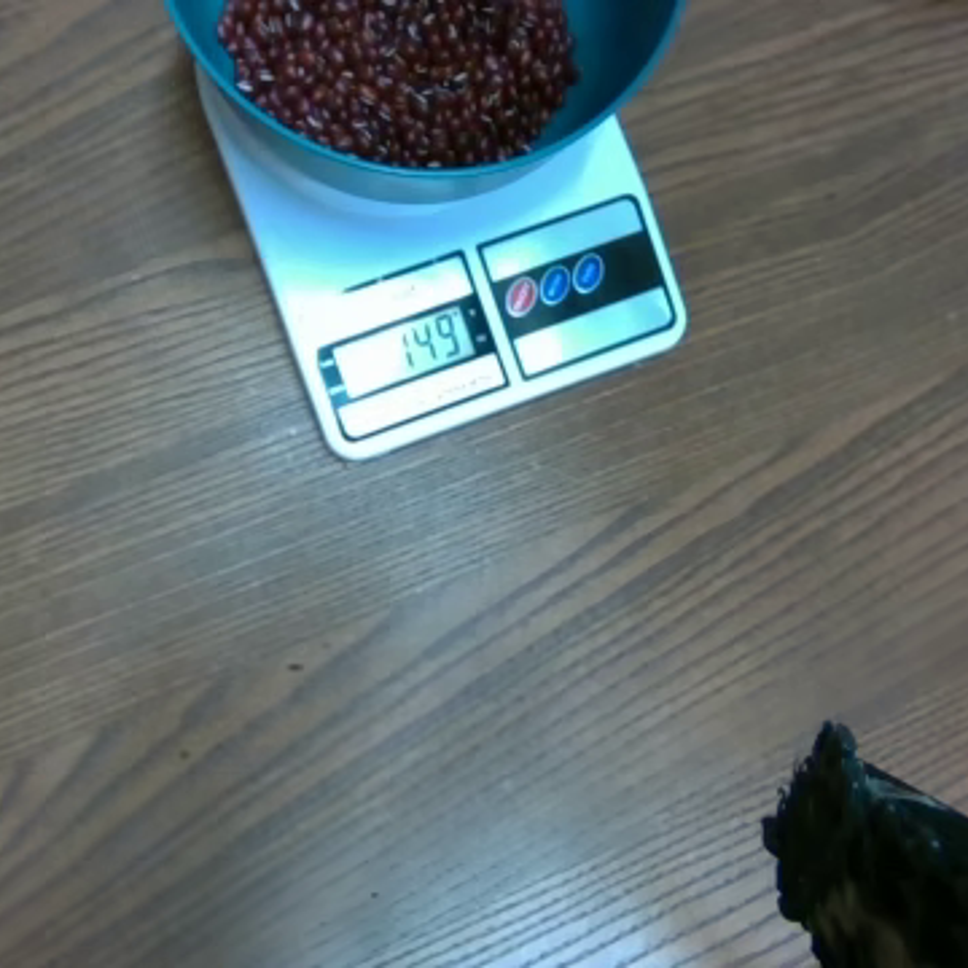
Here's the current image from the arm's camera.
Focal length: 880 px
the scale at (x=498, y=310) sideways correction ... right by 4.1 centimetres
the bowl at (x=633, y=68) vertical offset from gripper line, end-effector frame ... up by 7.0 centimetres
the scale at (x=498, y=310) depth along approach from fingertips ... 26.4 centimetres
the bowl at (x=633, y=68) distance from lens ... 27.4 centimetres
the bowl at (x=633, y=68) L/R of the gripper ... right
